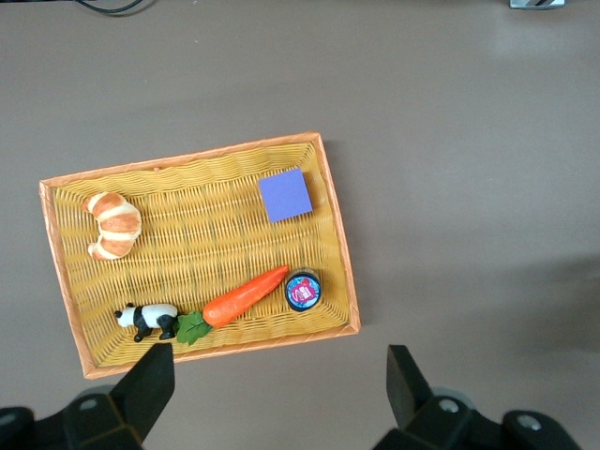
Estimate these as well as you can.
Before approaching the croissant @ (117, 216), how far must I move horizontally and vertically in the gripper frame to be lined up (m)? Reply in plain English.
The alignment correction needed for the croissant @ (117, 216) in the gripper's own frame is 0.249 m left and 0.050 m up.
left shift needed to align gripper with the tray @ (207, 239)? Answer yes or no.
Yes
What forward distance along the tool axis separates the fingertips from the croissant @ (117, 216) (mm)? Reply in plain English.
The approach-axis offset between the TCP and the croissant @ (117, 216) is 345 mm.
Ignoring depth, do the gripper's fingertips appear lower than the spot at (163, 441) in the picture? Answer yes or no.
No.
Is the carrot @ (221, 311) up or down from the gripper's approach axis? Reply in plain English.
To aim directly at the carrot @ (221, 311), the end effector must shift, in its own frame, down.
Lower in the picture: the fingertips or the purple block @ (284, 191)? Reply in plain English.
The fingertips are lower in the picture.
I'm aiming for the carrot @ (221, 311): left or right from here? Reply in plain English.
In the photo, the carrot @ (221, 311) is found to the left of the gripper.
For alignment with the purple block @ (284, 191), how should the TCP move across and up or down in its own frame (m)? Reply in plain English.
To line the gripper up with the purple block @ (284, 191) in its own frame, it should move 0.015 m left and 0.083 m up.
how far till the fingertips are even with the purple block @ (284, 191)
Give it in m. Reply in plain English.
The forward distance from the fingertips along the tool axis to the purple block @ (284, 191) is 0.333 m.
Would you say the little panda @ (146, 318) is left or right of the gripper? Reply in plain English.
The little panda @ (146, 318) is positioned to the gripper's left.
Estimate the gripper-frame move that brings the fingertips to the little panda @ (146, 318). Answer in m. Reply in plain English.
Using the gripper's own axes, the move from the fingertips to the little panda @ (146, 318) is 0.217 m left, 0.099 m down and 0.353 m forward.
